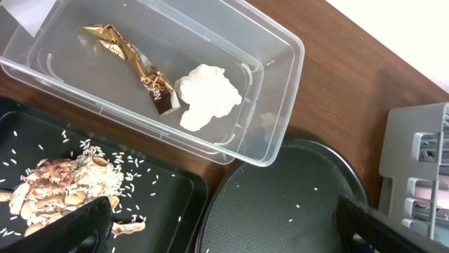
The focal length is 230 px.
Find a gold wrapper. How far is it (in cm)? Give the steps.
Location: (155, 81)
Edges: (97, 24), (175, 109)
Apparent size = √((175 - 97)² + (109 - 24)²) = 115 px
True size ≈ 13.9 cm
Distance = focal length × true size / apparent size = 230 × 13.9 / 115 = 27.8 cm
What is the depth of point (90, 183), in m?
0.282
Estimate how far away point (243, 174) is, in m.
0.374
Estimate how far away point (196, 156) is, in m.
0.349
